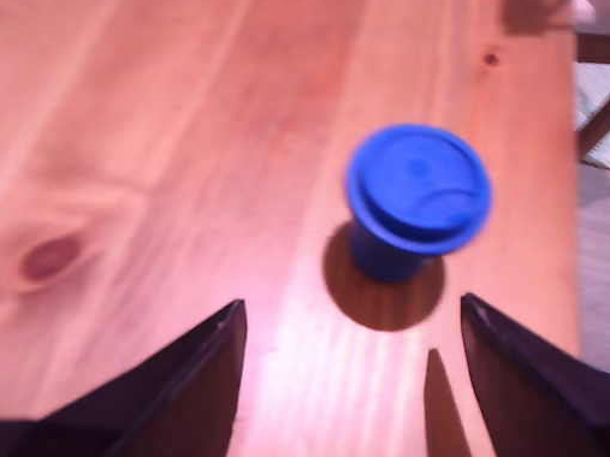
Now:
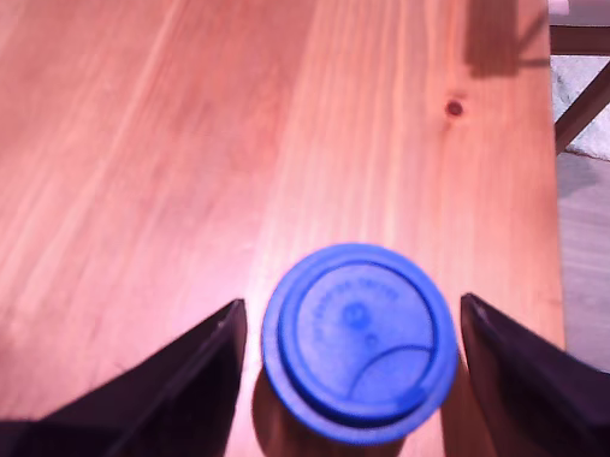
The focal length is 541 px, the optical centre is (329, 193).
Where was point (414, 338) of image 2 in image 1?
[461, 185]
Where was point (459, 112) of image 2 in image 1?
[494, 62]
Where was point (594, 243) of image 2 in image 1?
out of view
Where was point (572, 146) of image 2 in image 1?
[591, 157]
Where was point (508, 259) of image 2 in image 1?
[532, 177]
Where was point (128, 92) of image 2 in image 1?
[222, 30]
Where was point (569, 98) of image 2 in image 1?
[590, 111]
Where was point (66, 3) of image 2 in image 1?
out of view
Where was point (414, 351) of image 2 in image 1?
[461, 194]
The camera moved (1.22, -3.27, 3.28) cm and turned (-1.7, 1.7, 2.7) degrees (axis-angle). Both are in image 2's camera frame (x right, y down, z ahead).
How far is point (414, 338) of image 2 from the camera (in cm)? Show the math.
Match in image 1: (461, 185)
Lens distortion: small
Corrected for the turn = (461, 185) rotated by (1.7, -1.7, -2.7) degrees = (443, 163)
Disparity in y = 163 − 338 = -175 px
Pixels from centre = 163 − 193 = -30 px
Depth = (focal length × move down − pixels from centre × move ahead) ÷ disparity = (541 × (-3.27) − (-30) × 3.28) ÷ (-175) = (-1769.07 − (-98.4)) ÷ (-175) = -1670.67 ÷ (-175) = 9.5 cm
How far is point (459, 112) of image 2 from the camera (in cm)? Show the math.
Match in image 1: (494, 62)
Lens distortion: small
Corrected for the turn = (494, 62) rotated by (1.7, -1.7, -2.7) degrees = (471, 39)
Disparity in y = 39 − 112 = -73 px
Pixels from centre = 39 − 193 = -154 px
Depth = (focal length × move down − pixels from centre × move ahead) ÷ disparity = (541 × (-3.27) − (-154) × 3.28) ÷ (-73) = (-1769.07 − (-505.12)) ÷ (-73) = -1263.95 ÷ (-73) = 17.3 cm
